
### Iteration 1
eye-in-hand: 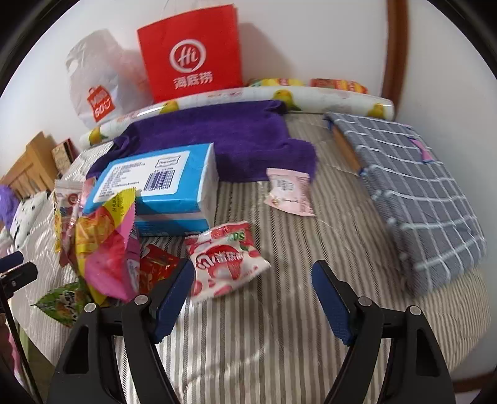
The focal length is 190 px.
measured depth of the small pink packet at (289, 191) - 0.228 metres.
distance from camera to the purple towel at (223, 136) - 0.324 metres.

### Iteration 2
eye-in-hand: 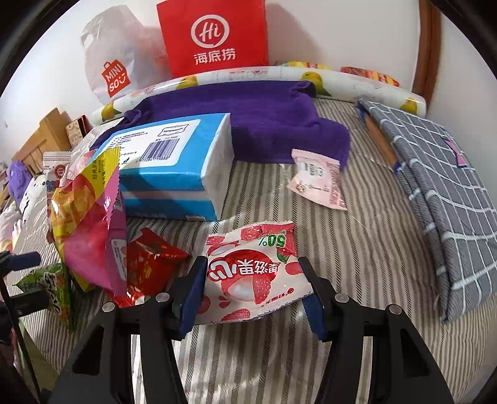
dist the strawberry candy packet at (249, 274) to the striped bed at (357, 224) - 0.119 metres.
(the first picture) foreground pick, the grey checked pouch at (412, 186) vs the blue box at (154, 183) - The blue box.
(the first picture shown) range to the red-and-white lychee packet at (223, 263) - 0.164 metres.

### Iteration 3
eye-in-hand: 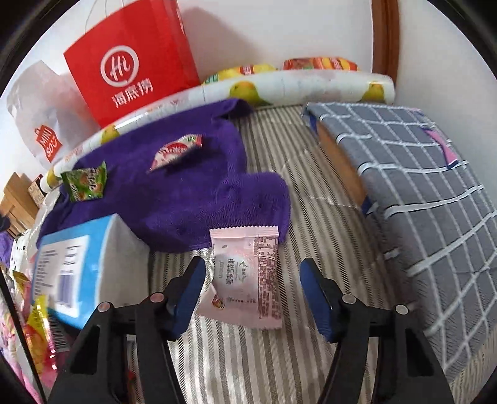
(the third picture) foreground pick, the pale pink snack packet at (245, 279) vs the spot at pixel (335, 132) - The pale pink snack packet at (245, 279).
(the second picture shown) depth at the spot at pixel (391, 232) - 0.152 metres.
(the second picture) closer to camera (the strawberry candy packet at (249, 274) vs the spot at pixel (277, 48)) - The strawberry candy packet at (249, 274).
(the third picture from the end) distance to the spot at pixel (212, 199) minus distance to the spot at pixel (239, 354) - 0.073 metres.
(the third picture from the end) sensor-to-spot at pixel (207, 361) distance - 0.128 metres.
